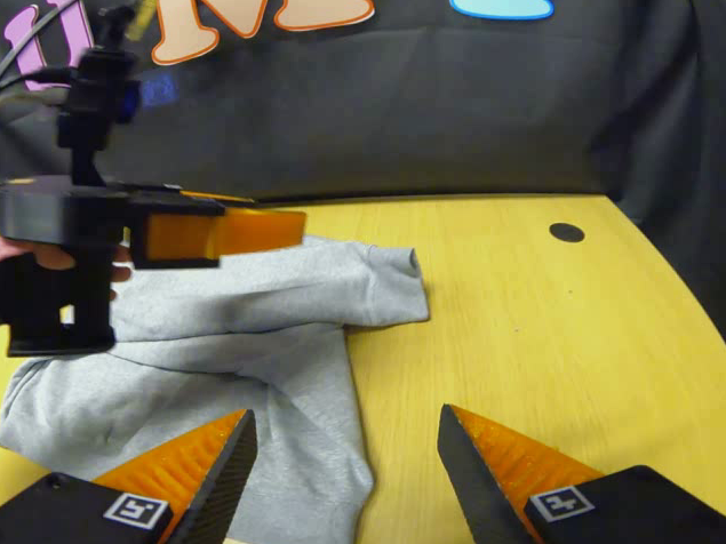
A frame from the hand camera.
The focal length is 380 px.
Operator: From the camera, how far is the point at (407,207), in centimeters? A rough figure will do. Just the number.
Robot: 59
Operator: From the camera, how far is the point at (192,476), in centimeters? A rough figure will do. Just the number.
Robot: 9
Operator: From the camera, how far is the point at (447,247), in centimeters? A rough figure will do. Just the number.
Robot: 48
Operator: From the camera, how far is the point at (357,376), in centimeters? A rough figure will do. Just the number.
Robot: 31
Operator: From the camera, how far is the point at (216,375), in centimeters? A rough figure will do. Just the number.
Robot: 32
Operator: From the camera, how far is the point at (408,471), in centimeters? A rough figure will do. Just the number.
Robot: 23
